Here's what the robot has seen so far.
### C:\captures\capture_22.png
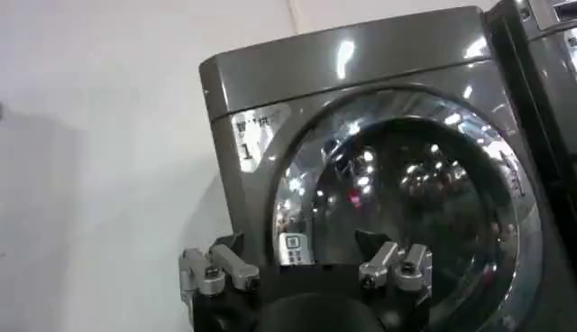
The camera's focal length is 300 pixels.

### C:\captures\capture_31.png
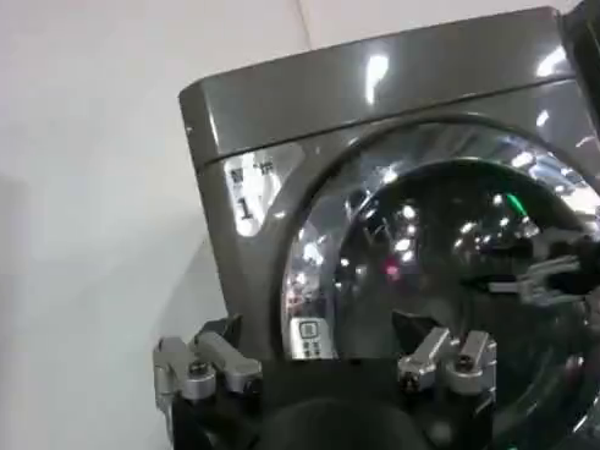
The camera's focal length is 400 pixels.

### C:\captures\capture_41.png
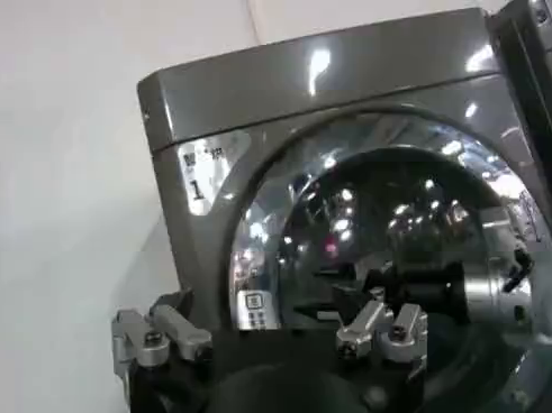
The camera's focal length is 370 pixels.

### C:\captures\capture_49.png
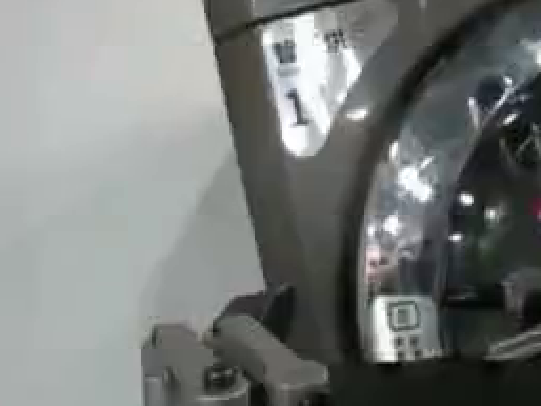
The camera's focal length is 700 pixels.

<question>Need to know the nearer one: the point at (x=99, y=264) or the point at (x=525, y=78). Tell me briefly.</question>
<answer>The point at (x=525, y=78) sits closer.</answer>
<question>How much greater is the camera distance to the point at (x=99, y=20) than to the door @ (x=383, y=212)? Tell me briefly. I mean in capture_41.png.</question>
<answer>Approximately 728 mm.</answer>
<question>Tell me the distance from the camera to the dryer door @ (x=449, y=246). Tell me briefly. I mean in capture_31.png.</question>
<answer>Close to 619 mm.</answer>
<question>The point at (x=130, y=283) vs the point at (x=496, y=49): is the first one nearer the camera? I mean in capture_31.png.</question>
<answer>nope</answer>
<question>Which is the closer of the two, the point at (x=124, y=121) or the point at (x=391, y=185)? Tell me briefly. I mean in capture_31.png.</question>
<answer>The point at (x=391, y=185) is closer to the camera.</answer>
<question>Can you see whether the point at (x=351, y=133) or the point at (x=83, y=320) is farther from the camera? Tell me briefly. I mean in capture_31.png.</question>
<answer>Probably the point at (x=83, y=320).</answer>
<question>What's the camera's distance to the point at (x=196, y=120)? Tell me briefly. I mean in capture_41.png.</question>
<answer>The depth is 580 mm.</answer>
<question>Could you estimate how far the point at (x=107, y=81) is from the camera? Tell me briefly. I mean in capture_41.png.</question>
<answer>Approximately 1329 mm.</answer>
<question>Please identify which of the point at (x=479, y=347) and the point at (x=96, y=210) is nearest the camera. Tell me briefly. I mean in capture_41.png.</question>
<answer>Looks like the point at (x=479, y=347).</answer>
